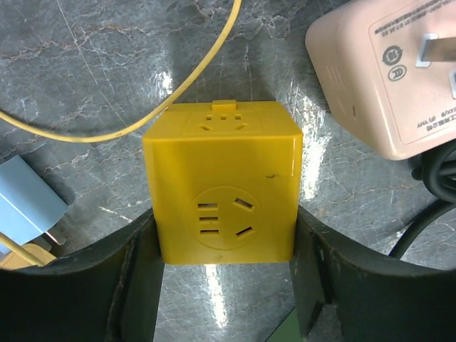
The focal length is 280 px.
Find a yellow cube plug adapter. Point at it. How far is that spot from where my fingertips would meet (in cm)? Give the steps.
Where the fingertips would meet: at (228, 207), depth ≈ 14.9 cm
Yellow cube plug adapter: at (225, 185), depth ≈ 10.4 cm
Ahead = object depth - fingertip depth = 10.4 - 14.9 = -4.5 cm
Right of the fingertips ≈ -0.1 cm
Down from the fingertips ≈ -1.4 cm
Total distance = sqrt(ahead^2 + right^2 + down^2) = sqrt((-4.5)^2 + (-0.1)^2 + (-1.4)^2) = 4.7 cm
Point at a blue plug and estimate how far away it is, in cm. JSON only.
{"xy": [25, 196], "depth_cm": 15.1}
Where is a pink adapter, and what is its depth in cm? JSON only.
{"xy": [392, 70], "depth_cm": 8.7}
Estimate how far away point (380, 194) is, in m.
0.177
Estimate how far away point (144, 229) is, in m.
0.103
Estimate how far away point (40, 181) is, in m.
0.162
